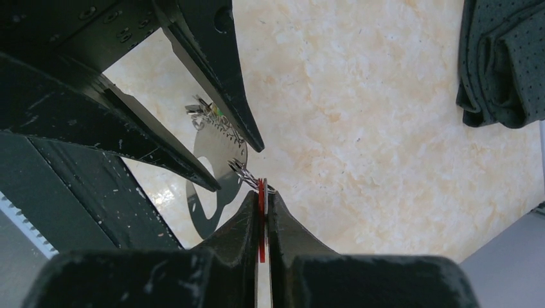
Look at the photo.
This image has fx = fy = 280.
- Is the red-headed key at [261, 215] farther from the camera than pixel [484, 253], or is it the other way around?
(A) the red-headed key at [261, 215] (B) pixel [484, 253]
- B
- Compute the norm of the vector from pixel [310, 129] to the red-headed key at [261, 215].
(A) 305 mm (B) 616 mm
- A
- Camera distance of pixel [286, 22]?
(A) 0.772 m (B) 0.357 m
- B
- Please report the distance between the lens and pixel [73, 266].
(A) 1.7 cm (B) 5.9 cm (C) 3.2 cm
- C
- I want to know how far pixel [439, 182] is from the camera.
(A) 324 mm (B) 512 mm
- B
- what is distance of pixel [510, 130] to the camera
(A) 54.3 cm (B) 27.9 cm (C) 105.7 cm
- A
